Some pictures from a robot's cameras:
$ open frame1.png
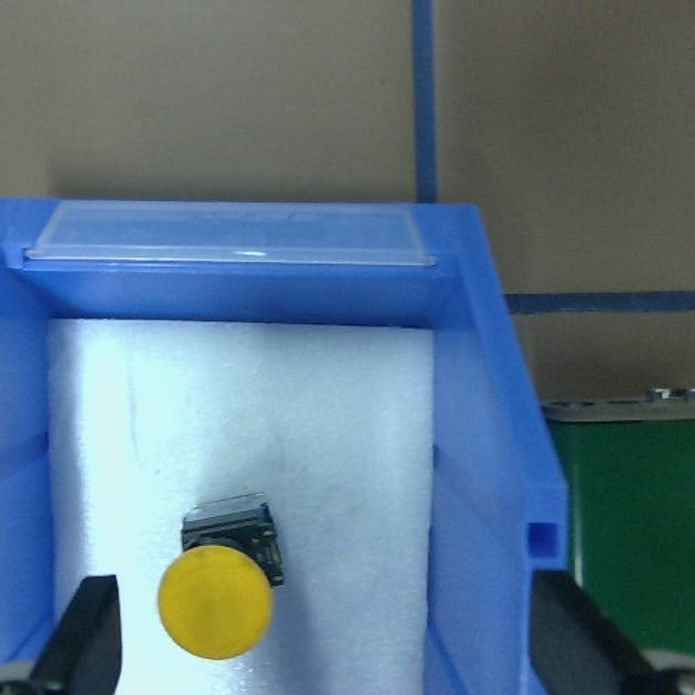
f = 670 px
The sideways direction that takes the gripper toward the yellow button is left.
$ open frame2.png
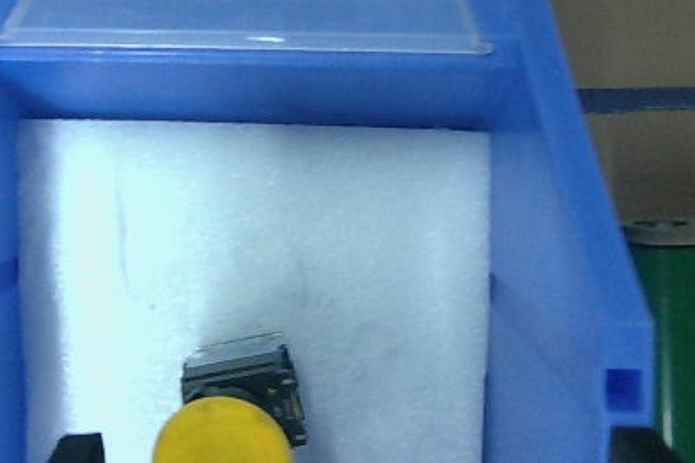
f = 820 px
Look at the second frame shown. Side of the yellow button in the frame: left.
